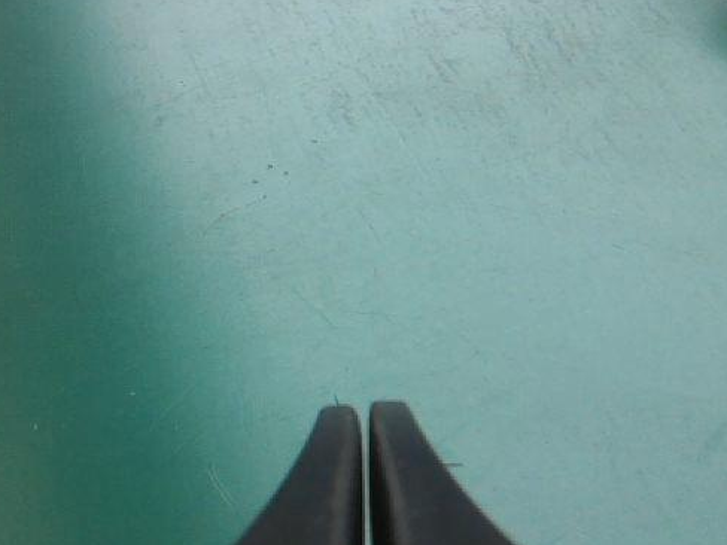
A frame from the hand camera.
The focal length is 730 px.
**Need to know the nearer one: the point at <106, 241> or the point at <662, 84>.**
the point at <106, 241>

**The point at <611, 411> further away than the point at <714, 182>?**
no

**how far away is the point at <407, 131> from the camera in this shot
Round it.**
~0.40 m

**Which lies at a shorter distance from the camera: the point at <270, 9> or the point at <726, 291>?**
the point at <726, 291>

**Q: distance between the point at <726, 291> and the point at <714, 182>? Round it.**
~0.07 m

